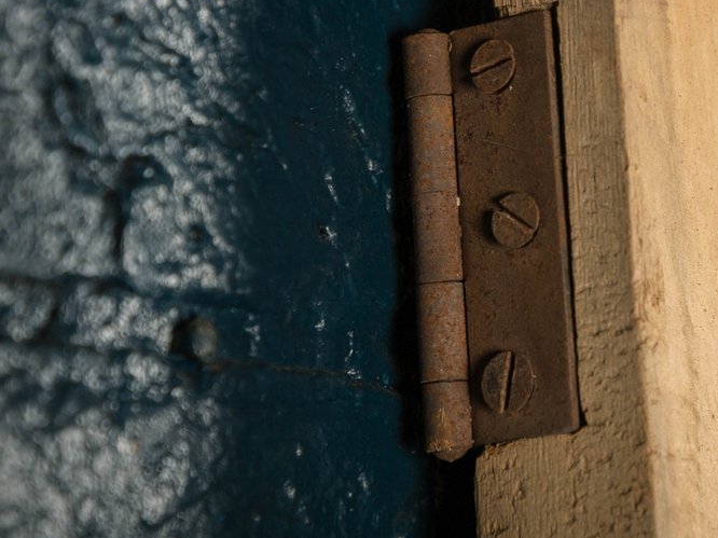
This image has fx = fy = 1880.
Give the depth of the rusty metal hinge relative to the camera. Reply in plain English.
Seen from the camera, the rusty metal hinge lies at a depth of 31.7 centimetres.
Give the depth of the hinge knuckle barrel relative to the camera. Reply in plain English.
Seen from the camera, the hinge knuckle barrel lies at a depth of 31.9 centimetres.
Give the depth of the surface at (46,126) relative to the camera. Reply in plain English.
Seen from the camera, the surface at (46,126) lies at a depth of 30.0 centimetres.
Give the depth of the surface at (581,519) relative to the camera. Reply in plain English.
Seen from the camera, the surface at (581,519) lies at a depth of 30.1 centimetres.
